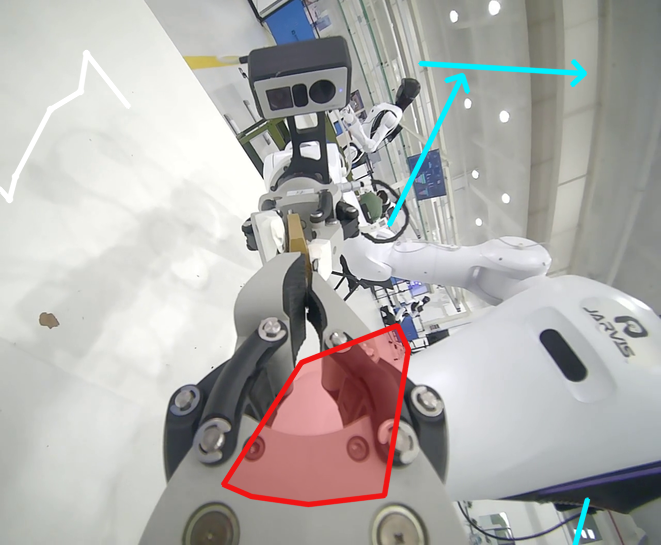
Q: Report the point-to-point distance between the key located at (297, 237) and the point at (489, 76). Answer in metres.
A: approx. 5.77 m
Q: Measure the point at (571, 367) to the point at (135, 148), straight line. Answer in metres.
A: approx. 0.60 m
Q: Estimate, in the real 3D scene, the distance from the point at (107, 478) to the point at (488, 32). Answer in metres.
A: approx. 5.81 m
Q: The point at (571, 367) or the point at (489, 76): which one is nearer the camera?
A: the point at (571, 367)
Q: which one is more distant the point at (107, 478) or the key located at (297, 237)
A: the point at (107, 478)
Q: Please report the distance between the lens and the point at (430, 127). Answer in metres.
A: approx. 5.09 m
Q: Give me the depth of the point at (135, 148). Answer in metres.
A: approx. 0.31 m
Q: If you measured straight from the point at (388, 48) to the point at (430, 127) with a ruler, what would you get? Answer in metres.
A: approx. 1.72 m
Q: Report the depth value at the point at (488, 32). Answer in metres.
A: approx. 3.40 m
